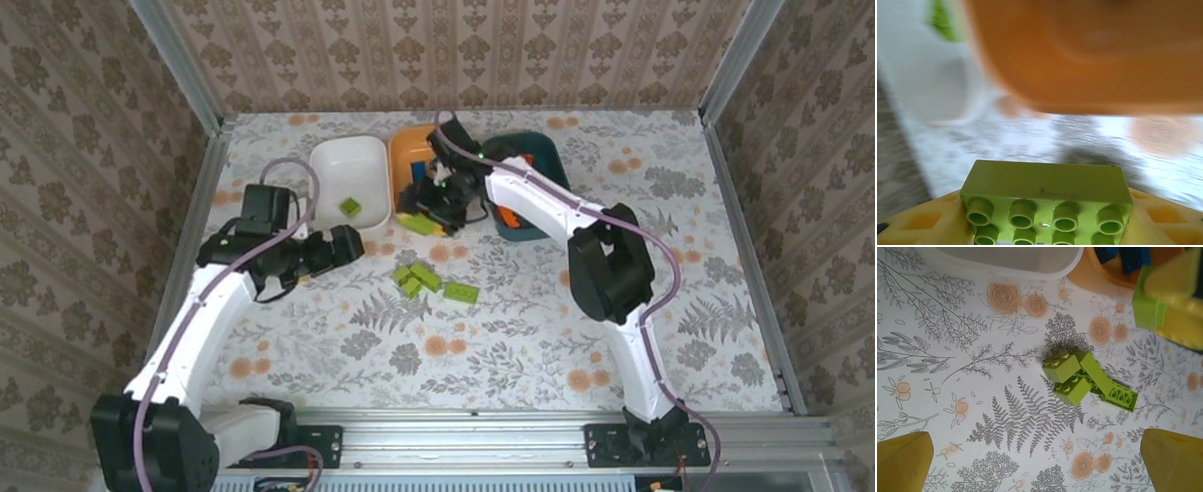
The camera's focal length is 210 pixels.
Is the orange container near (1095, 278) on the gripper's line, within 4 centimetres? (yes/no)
No.
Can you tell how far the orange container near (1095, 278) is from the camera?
22.6 centimetres.
